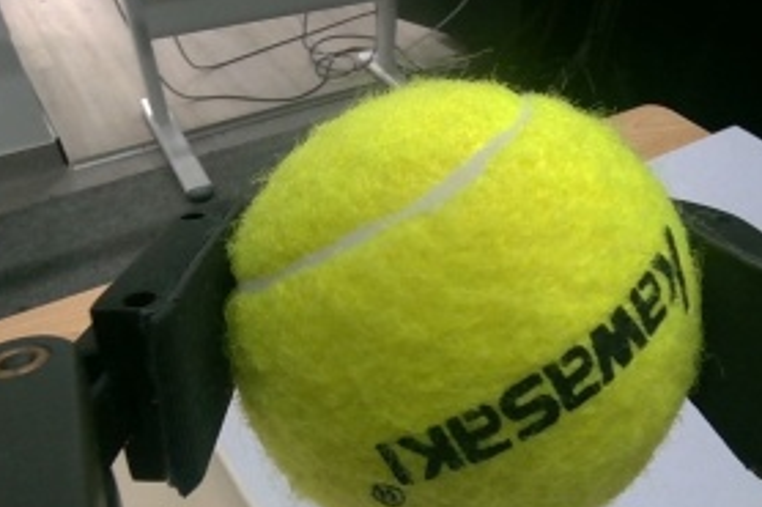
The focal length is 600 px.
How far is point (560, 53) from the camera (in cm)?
175.1
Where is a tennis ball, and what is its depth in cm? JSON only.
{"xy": [464, 324], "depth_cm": 7.4}
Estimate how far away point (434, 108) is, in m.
0.083
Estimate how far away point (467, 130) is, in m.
0.080
